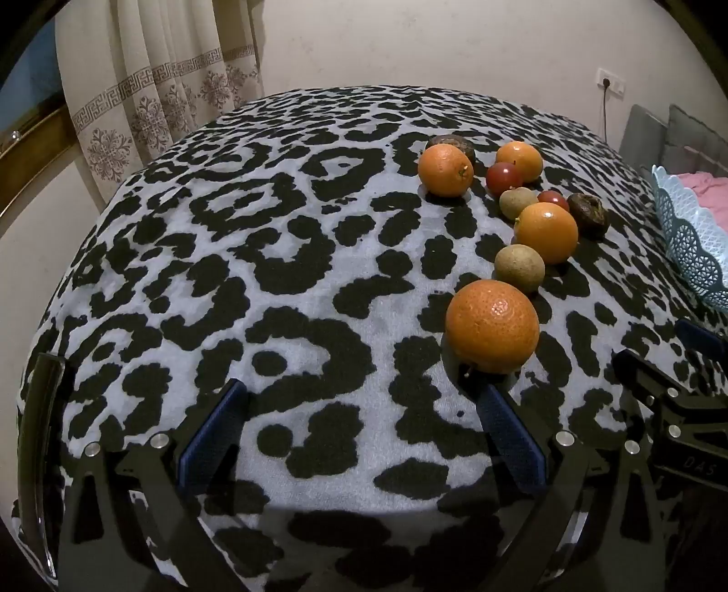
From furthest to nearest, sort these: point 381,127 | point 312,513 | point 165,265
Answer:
point 381,127
point 165,265
point 312,513

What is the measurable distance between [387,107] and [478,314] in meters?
0.33

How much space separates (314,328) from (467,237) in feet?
0.35

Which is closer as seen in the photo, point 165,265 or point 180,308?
point 180,308

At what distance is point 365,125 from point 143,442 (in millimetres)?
320

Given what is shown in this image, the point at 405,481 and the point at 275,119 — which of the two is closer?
the point at 405,481

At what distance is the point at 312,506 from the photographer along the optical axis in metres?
0.08

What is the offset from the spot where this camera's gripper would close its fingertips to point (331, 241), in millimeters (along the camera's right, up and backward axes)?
(-17, 69, -30)

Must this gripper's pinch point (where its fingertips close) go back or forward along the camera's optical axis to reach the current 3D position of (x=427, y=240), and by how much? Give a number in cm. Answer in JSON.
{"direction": "forward", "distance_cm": 2.8}

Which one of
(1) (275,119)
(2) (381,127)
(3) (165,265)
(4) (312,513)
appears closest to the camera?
(4) (312,513)

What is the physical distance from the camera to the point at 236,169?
0.717 ft

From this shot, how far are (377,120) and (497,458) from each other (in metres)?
0.32

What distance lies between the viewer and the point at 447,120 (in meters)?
0.27

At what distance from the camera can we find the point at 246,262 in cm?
15.4

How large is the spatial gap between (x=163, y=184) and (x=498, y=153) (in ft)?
1.04

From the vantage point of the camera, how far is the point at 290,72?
856 millimetres

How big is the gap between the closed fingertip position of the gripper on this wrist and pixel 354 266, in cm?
5.6

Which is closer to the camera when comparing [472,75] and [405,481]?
[405,481]

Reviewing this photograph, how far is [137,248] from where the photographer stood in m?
0.16

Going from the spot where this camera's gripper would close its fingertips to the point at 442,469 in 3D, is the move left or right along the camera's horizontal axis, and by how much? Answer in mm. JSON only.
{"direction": "right", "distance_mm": 31}

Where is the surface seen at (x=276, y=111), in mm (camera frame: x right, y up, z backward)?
(-125, 280, -334)

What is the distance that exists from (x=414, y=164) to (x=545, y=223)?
0.399ft

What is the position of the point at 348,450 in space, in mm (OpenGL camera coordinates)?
(-5, -56, -94)

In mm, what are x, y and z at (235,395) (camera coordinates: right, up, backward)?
(-48, -37, -96)

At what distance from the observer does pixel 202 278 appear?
5.86 inches

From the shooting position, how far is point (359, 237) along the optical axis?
0.16 meters

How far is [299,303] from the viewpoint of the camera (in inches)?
5.34
